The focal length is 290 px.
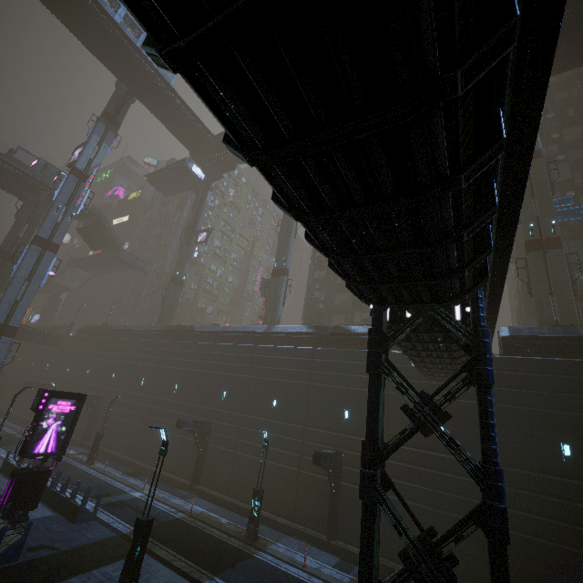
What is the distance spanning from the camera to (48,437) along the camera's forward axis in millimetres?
15492

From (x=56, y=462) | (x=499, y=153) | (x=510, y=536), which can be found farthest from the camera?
(x=56, y=462)

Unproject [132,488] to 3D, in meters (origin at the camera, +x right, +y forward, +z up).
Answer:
(-11.53, 21.14, -14.30)

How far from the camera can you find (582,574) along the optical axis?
43.3 ft

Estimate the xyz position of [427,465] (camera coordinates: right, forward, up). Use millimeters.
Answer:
(8074, 17281, -10288)

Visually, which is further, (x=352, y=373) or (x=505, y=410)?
(x=352, y=373)

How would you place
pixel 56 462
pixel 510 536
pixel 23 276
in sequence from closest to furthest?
pixel 510 536, pixel 56 462, pixel 23 276

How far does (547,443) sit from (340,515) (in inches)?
495

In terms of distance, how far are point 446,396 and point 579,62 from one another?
3522 cm

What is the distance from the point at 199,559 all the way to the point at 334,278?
3092 centimetres

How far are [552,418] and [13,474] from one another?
27.7 meters

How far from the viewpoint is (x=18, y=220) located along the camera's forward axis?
119 ft

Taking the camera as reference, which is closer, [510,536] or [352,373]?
[510,536]

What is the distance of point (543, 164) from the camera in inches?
981

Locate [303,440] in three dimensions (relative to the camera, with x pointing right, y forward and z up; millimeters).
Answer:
(918, 21750, -11113)

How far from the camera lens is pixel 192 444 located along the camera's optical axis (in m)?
26.0

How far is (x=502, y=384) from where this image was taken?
17.0 metres

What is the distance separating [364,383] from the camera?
20.8 m

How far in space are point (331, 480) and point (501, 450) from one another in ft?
32.4

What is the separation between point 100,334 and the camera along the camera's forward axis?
41906 millimetres

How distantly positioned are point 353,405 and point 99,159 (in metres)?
39.0

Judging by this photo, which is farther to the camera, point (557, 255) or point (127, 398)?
point (127, 398)

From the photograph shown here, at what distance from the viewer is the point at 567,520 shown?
13.9m
